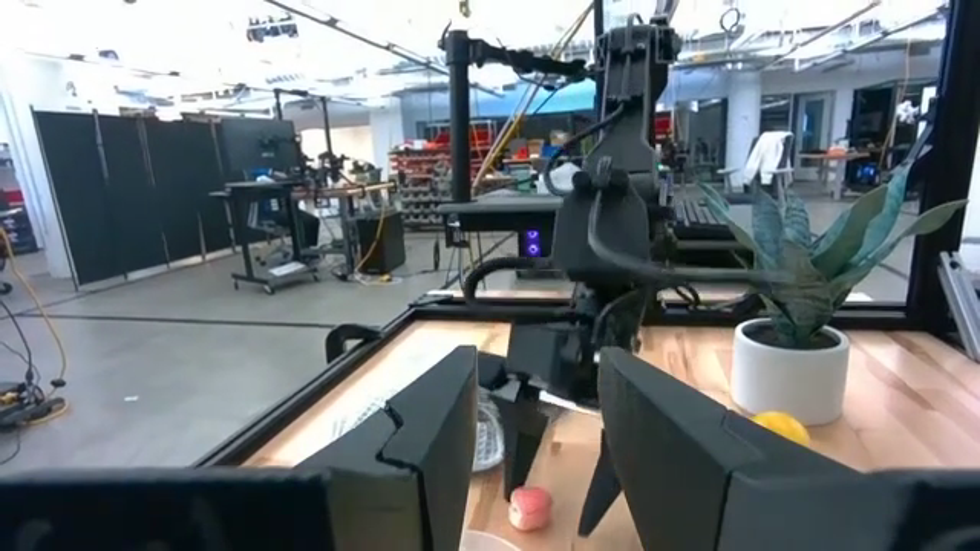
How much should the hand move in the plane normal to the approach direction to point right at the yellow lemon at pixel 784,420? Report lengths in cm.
Right: 22.9 centimetres, down: 19.2 centimetres

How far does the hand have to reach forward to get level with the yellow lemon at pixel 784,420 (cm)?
24.7 centimetres

